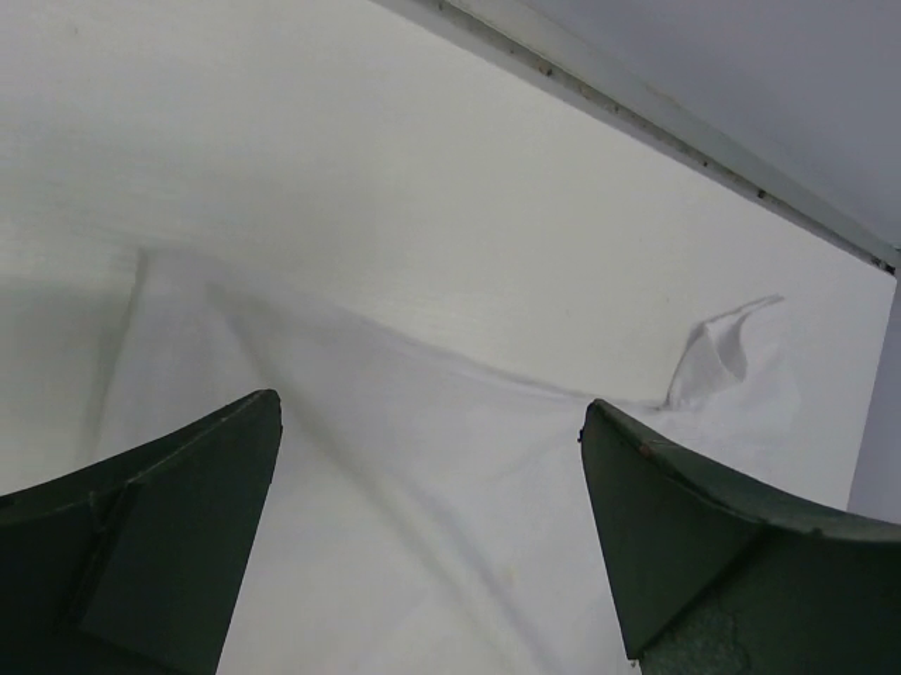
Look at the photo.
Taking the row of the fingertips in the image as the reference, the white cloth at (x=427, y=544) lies below it.
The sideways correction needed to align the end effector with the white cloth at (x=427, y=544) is 0.6 cm left.
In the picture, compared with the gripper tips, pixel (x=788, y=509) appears lower.
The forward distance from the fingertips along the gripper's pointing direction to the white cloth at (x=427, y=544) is 2.1 cm.
